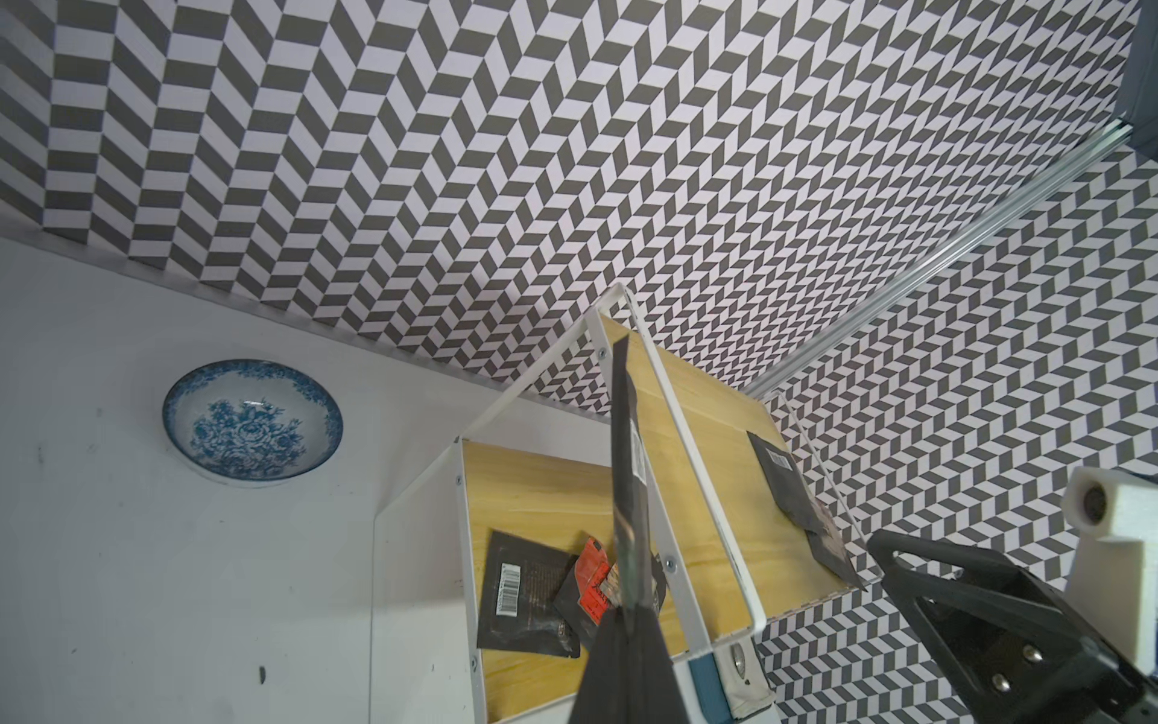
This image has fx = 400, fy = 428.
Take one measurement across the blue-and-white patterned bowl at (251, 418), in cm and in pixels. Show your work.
Real span ≈ 11.0 cm
Opposite edges: (252, 359), (252, 487)
Span in pixels = 487 - 359 = 128 px
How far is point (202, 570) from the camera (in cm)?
32.2
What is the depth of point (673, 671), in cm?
7.0
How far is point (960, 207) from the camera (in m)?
0.72
